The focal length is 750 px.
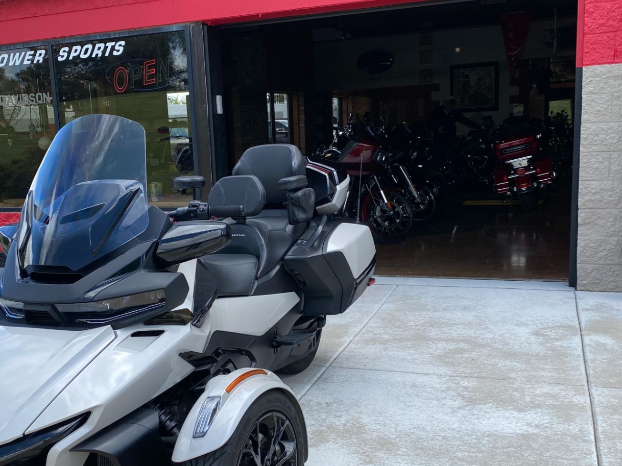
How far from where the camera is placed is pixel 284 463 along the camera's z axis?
108 inches

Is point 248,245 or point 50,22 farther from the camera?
point 50,22

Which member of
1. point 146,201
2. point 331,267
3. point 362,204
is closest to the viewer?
point 146,201

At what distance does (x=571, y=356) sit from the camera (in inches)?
195

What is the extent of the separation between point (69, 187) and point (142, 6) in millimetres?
5623

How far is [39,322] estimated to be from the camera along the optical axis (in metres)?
2.65

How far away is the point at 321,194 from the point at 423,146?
26.5 ft

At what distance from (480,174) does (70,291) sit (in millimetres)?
12355

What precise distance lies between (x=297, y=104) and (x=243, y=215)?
1212cm

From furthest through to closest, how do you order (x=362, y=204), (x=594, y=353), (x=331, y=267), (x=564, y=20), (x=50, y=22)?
(x=564, y=20), (x=362, y=204), (x=50, y=22), (x=594, y=353), (x=331, y=267)

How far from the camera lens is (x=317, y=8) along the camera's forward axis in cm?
733

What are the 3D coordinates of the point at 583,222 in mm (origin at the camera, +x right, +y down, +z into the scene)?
(2363, -80, 6725)

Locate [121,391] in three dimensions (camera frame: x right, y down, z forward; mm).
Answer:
(-634, 532, 2434)

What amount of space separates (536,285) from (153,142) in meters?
4.21

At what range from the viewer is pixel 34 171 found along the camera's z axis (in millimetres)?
8980

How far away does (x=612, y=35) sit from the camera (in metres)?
6.53

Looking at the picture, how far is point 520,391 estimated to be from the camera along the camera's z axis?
170 inches

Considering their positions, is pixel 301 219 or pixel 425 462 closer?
pixel 425 462

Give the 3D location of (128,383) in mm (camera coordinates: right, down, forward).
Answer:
(-618, 508, 2464)

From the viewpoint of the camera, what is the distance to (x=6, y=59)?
856 centimetres

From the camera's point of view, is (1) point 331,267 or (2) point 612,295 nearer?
(1) point 331,267

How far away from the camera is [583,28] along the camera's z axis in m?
6.60

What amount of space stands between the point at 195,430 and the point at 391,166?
7.68 metres
